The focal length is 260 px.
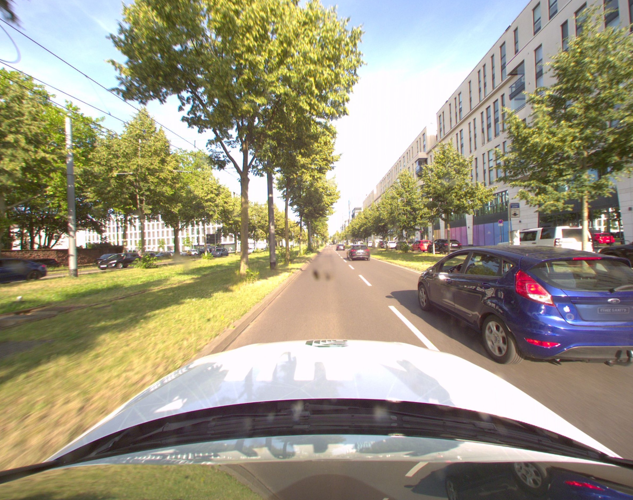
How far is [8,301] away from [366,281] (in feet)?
36.2

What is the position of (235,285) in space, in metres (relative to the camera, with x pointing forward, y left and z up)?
(8.60, 2.66, -1.16)

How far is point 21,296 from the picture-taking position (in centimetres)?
873

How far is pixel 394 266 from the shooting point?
1588 cm

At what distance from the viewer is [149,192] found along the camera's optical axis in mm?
20980

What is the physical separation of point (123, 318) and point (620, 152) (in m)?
15.3

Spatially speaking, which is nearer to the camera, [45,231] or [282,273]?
[282,273]

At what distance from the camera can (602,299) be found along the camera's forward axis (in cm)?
222

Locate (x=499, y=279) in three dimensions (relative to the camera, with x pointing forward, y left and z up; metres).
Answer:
(3.34, -2.42, -0.38)

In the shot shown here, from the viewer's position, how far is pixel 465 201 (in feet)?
56.1

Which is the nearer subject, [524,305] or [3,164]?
[524,305]

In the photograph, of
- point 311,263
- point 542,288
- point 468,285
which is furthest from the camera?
point 311,263

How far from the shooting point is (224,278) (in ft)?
37.7

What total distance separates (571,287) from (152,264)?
22730 millimetres

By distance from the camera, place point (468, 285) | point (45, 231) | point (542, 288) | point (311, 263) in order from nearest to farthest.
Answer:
point (542, 288), point (468, 285), point (311, 263), point (45, 231)

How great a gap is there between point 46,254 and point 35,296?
3733 centimetres

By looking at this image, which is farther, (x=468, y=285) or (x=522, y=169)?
(x=522, y=169)

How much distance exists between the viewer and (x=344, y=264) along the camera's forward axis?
18789 mm

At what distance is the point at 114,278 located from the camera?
14030 mm

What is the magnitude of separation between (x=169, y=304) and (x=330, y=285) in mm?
4959

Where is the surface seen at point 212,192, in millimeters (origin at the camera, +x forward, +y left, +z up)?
(30382, 12192, 6653)

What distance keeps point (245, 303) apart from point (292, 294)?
2.05 m

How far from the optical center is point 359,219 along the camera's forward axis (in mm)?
58510
